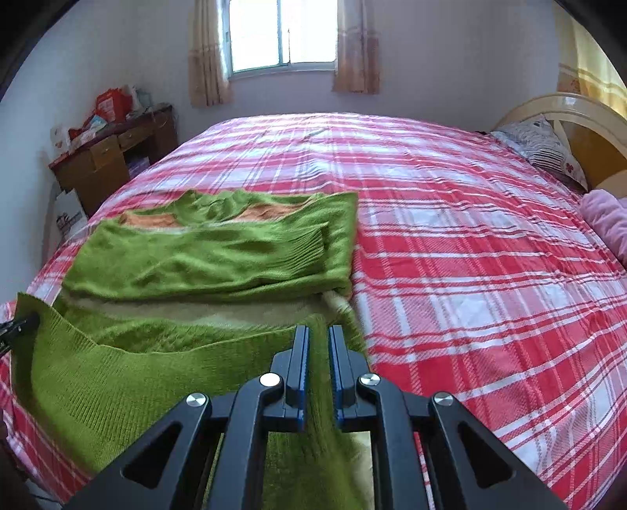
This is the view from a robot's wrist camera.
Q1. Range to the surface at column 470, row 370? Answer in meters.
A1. I'd say 0.157 meters.

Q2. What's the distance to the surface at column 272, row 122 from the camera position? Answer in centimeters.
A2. Close to 92.3 centimeters.

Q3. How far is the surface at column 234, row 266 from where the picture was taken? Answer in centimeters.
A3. Estimated at 23.7 centimeters.

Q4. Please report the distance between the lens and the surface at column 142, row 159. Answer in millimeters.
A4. Around 1497 millimeters.

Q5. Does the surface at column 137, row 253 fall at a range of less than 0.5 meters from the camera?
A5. Yes.

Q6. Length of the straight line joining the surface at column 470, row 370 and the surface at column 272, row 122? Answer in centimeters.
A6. Somewhere around 111.4 centimeters.

